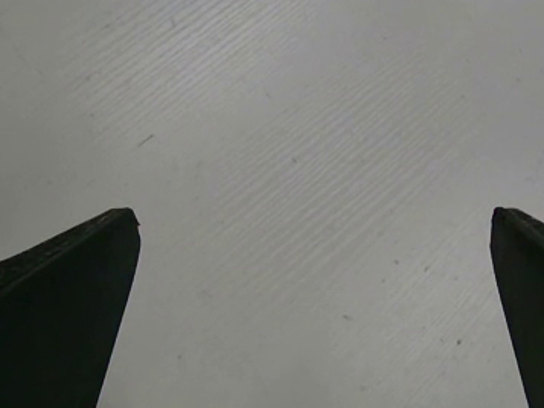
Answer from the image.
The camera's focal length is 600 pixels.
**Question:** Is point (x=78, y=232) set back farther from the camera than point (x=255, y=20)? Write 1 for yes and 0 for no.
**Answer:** 0

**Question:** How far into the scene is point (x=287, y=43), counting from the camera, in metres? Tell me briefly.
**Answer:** 0.345 m from the camera.

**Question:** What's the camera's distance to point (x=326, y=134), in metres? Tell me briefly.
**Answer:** 0.347 m or so.

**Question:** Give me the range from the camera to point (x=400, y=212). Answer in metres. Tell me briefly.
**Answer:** About 0.354 m.

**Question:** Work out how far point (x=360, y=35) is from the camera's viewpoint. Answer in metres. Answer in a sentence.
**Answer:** I'd say 0.356 m.

